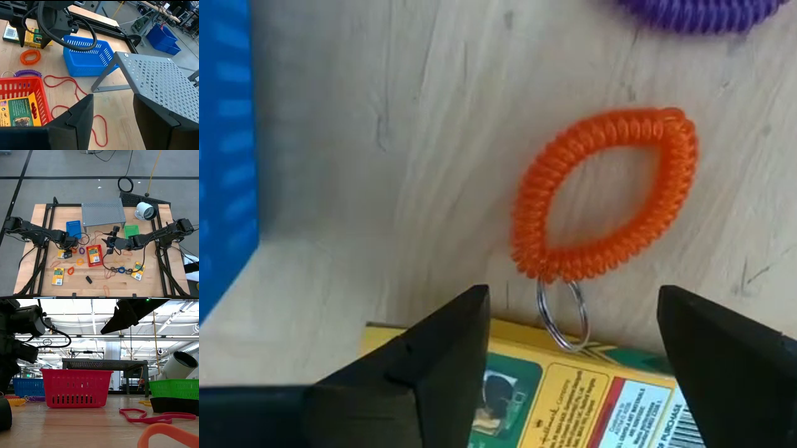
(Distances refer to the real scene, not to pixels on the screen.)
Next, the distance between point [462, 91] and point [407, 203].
Best guess: 33 mm.
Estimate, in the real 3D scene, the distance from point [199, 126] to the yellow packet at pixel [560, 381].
That's roughly 105 mm.
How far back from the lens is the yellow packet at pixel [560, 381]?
Its depth is about 118 mm.
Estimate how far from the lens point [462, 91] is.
Looks like 105 mm.
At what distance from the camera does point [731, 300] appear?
Around 122 mm.
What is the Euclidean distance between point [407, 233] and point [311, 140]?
It comes to 34 mm.
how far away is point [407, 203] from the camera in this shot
Close to 113 mm.
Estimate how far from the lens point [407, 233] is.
I'd estimate 115 mm.
